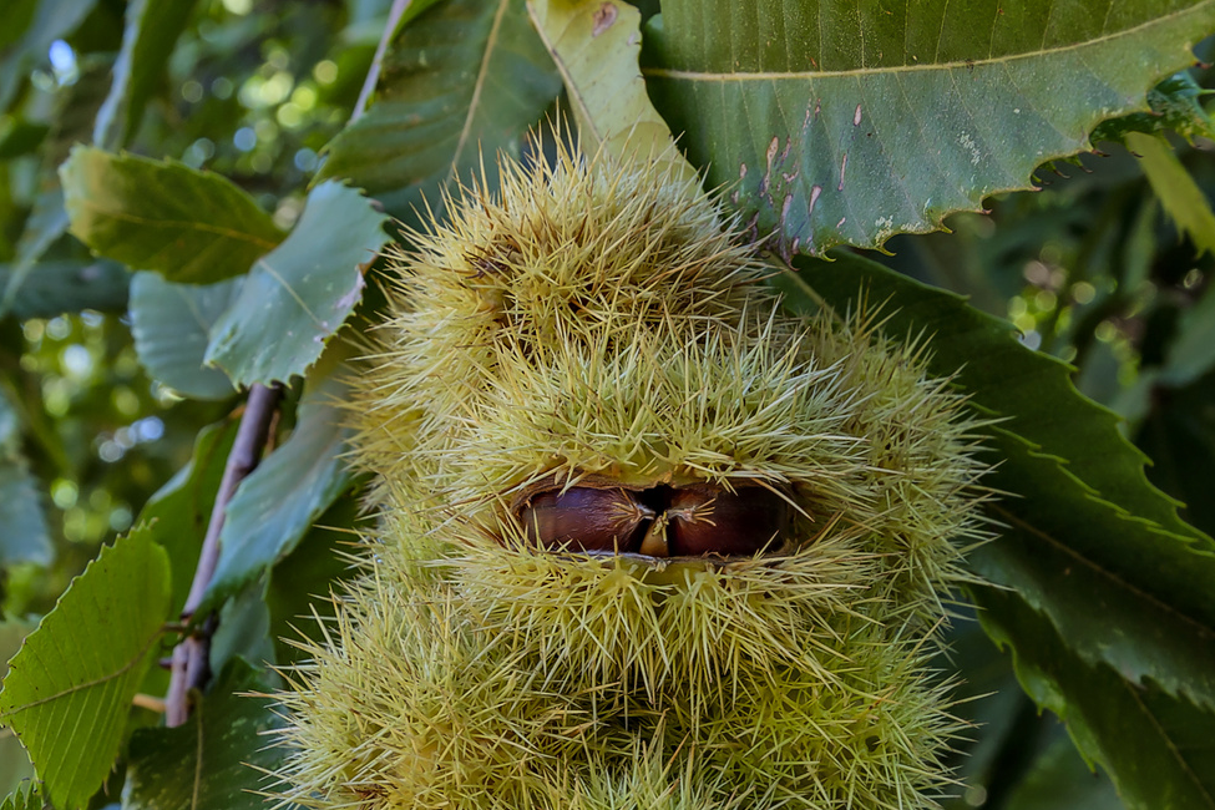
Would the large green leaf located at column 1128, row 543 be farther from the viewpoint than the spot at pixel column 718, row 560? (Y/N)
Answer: Y
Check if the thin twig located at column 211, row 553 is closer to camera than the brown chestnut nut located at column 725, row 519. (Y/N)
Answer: N
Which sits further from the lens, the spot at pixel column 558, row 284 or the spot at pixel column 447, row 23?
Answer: The spot at pixel column 447, row 23
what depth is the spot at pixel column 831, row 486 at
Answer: 9.4 inches
